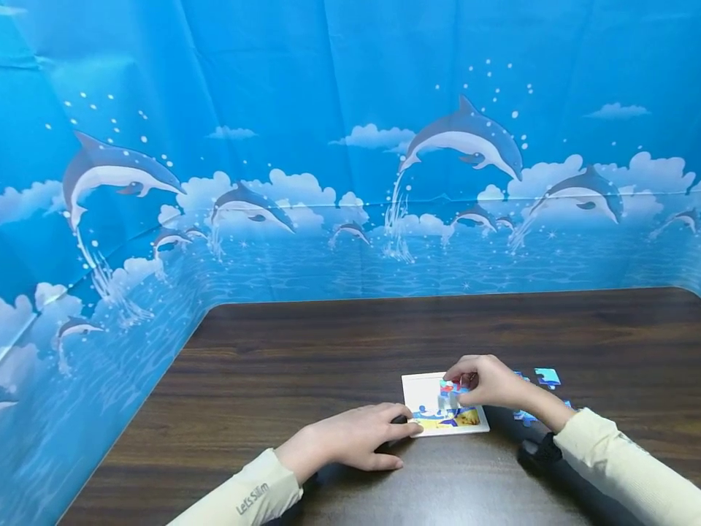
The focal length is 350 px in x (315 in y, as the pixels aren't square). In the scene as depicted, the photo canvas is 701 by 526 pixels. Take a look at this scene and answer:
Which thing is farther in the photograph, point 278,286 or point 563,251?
point 278,286

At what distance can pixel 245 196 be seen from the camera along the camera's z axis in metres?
0.640

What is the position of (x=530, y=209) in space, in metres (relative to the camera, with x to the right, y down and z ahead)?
(0.314, -0.105, 0.583)

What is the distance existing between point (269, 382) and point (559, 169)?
61.6cm

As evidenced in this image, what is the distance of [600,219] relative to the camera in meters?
0.579

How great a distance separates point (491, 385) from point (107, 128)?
670mm

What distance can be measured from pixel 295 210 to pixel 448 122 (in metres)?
0.311

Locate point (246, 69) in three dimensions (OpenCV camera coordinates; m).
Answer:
(-0.151, -0.316, 0.516)

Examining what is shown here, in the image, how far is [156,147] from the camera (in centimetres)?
59.1

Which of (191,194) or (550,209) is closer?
(550,209)

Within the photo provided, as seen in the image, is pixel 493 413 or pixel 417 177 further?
pixel 417 177

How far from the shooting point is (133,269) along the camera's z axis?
0.600 meters

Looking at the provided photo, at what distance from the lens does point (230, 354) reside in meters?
0.665

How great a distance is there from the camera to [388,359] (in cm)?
58.3

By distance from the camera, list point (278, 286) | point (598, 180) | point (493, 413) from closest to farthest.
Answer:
point (493, 413) → point (598, 180) → point (278, 286)

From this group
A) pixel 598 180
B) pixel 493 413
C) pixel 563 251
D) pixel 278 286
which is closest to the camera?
pixel 493 413

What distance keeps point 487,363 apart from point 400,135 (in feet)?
1.305

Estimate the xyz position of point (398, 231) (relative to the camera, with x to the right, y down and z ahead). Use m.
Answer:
(0.091, -0.065, 0.647)

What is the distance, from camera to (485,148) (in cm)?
53.3

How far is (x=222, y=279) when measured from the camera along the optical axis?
774 millimetres

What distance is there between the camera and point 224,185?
633 mm

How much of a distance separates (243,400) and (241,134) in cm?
48.0

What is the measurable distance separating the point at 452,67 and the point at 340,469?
62.3cm
